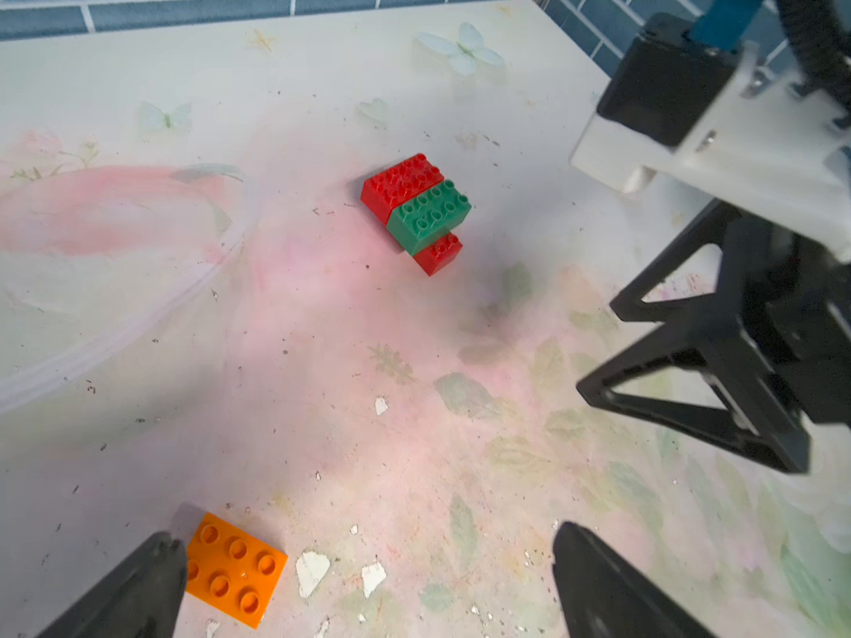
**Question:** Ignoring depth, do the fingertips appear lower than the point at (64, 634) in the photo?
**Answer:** no

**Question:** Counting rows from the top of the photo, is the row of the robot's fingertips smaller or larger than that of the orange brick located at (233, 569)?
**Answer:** smaller

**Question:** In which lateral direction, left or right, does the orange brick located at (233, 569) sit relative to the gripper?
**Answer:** left

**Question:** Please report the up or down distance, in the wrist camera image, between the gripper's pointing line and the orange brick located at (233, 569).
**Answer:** 10.4 cm down

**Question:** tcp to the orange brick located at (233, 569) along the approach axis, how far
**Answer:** 5.6 cm

